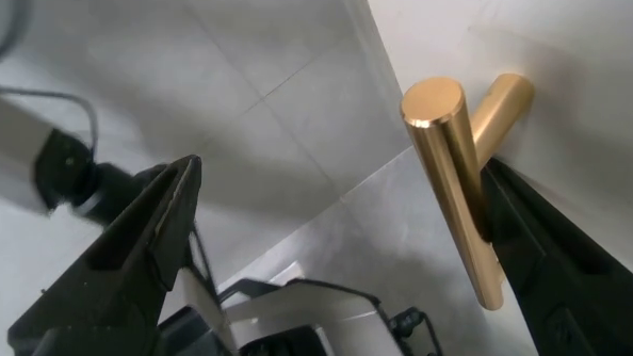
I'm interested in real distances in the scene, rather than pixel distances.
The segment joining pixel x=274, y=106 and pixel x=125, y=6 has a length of 299 mm.
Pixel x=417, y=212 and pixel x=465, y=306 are 256 mm apart.
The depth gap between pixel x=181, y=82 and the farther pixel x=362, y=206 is 386 mm.
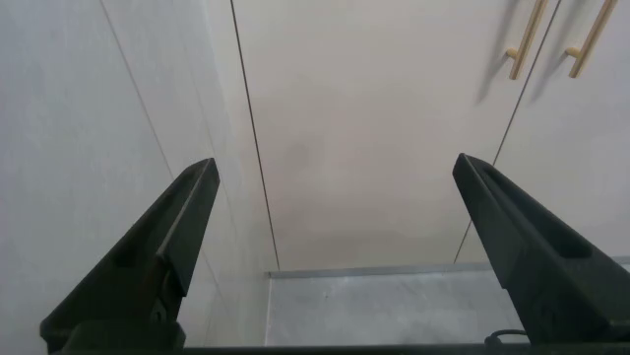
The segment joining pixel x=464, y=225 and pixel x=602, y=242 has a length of 364 mm.
